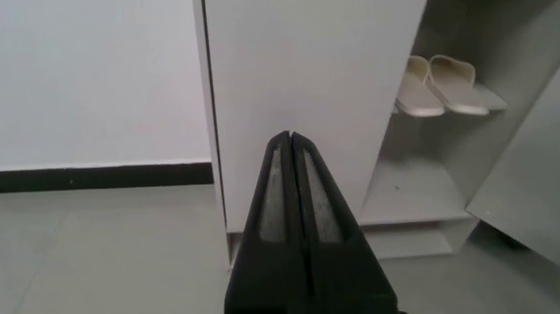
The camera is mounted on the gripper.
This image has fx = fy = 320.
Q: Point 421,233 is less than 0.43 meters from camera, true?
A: Nope
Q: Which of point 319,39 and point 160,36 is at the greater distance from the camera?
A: point 160,36
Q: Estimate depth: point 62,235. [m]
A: 0.704
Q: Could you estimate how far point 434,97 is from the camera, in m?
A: 0.526
